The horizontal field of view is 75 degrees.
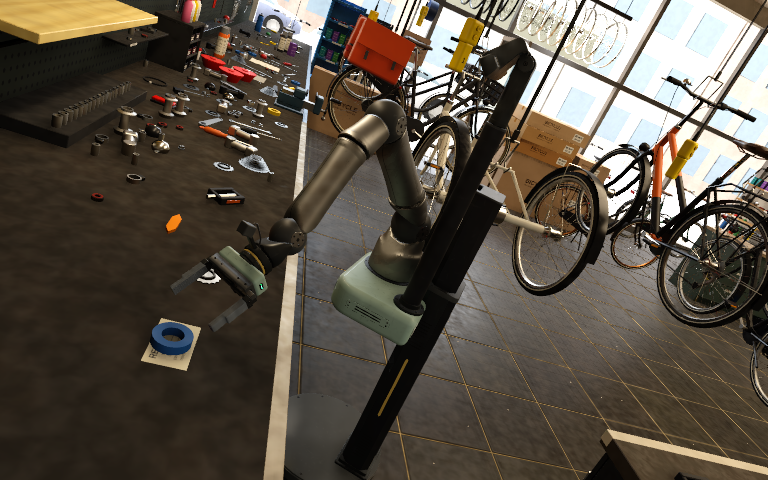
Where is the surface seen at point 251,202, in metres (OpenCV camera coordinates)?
(-0.425, -0.120, 1.616)

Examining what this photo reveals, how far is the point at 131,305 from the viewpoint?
973 mm

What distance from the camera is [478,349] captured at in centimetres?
323.4

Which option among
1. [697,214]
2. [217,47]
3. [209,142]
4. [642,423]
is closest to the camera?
[209,142]

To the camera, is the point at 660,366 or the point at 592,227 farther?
the point at 660,366

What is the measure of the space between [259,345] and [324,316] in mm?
1876

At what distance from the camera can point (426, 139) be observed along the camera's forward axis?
2277mm

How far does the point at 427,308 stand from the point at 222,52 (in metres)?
2.920

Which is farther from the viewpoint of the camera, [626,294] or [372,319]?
[626,294]

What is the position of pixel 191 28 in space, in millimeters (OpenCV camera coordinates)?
(-1026, -1127, 2687)

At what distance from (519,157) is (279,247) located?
625.3 centimetres

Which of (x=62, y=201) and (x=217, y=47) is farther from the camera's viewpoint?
(x=217, y=47)

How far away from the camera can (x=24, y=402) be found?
71.1 centimetres

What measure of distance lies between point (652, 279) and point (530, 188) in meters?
2.006

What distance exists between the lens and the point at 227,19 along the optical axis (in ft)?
15.505

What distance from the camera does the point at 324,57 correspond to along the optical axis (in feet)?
22.923

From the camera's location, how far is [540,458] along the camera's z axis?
251.0 cm

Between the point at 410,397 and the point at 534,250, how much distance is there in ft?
11.973

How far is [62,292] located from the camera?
0.931m

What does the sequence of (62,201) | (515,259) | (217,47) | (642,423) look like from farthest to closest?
1. (217,47)
2. (642,423)
3. (515,259)
4. (62,201)

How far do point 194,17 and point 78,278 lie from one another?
7.619 feet

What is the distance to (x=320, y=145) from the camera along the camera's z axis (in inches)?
242.20

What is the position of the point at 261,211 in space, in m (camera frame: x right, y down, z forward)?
(-0.385, -0.090, 1.585)
